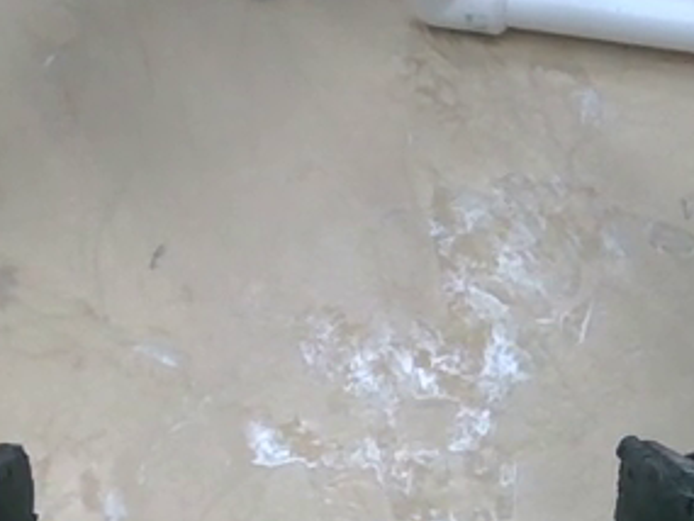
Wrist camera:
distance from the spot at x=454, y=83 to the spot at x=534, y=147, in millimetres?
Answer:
54 mm.
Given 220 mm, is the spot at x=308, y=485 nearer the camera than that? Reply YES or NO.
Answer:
NO.
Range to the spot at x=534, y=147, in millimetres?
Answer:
483 mm.
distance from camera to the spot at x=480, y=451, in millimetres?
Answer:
419 mm.
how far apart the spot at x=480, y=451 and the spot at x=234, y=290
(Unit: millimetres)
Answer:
134 mm.
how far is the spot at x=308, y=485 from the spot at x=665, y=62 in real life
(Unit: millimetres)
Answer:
254 mm.
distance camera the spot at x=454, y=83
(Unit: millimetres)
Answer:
509 mm.
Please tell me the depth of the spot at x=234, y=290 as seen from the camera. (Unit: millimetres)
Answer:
476 mm.
